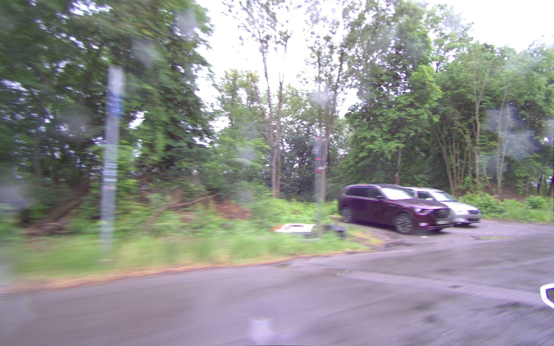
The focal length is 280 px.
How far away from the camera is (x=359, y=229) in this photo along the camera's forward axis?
10.7 metres

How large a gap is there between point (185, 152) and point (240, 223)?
8.78 m

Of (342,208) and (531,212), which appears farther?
(531,212)

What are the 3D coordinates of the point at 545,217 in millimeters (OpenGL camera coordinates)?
(13247, -2047, -14151)

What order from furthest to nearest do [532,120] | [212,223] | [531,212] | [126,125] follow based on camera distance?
1. [532,120]
2. [531,212]
3. [126,125]
4. [212,223]

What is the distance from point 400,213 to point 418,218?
61 centimetres

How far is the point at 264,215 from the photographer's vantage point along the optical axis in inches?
396

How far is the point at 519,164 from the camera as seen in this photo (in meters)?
23.6

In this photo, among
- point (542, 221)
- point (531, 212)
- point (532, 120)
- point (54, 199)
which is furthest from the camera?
point (532, 120)

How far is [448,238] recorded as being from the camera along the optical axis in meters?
8.97

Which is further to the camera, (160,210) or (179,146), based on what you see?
(179,146)

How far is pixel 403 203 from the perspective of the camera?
1010 cm

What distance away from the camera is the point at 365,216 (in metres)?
11.7

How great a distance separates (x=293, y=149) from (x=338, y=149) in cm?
859

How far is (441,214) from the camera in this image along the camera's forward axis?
988 cm

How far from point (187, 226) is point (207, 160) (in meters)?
7.17

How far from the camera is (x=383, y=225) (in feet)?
39.0

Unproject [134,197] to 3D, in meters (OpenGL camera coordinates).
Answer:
(-5.59, -0.84, -10.93)

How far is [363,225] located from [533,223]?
8.53 metres

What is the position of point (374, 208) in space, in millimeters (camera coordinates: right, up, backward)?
(3785, -1261, -11301)

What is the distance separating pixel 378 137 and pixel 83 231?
21.5 m

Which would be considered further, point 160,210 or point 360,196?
point 360,196

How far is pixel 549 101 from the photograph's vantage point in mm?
24601
